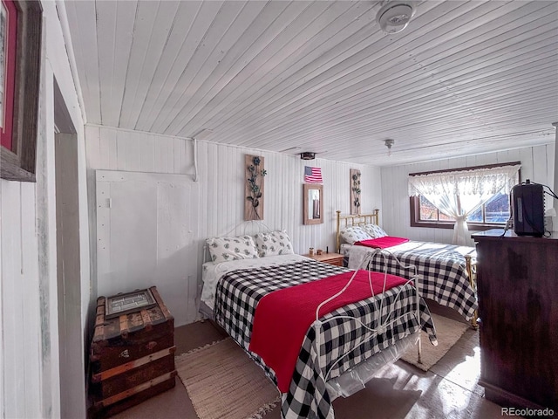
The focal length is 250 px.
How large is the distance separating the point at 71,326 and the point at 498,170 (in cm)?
564

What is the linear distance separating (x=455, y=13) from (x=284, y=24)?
782 millimetres

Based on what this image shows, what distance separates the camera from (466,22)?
1205 millimetres

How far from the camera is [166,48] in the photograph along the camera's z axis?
1.39 meters

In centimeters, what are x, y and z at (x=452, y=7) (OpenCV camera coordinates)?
(77, -89, 112)

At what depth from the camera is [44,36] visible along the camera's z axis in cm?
76

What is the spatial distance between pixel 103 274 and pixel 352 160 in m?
4.26

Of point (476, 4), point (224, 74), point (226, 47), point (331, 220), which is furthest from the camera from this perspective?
point (331, 220)

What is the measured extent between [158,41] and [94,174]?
187 cm

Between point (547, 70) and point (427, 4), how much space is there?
1.21 metres

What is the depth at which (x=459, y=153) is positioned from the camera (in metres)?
4.27

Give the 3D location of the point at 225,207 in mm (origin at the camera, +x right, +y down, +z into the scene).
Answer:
(-750, -30, 3518)

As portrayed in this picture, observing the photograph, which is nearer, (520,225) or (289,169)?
(520,225)

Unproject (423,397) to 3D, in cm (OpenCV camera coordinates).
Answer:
(111, 145, 193)

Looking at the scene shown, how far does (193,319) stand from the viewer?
128 inches

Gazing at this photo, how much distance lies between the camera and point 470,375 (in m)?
2.18

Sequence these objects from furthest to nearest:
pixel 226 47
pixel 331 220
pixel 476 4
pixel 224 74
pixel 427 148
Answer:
pixel 331 220 → pixel 427 148 → pixel 224 74 → pixel 226 47 → pixel 476 4

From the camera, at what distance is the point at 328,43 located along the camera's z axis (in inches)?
53.4

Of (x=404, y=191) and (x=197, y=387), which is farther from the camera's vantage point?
(x=404, y=191)

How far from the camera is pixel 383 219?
5773 millimetres

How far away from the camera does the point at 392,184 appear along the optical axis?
556 cm

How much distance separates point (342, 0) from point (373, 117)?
1545 mm

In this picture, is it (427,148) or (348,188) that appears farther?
(348,188)
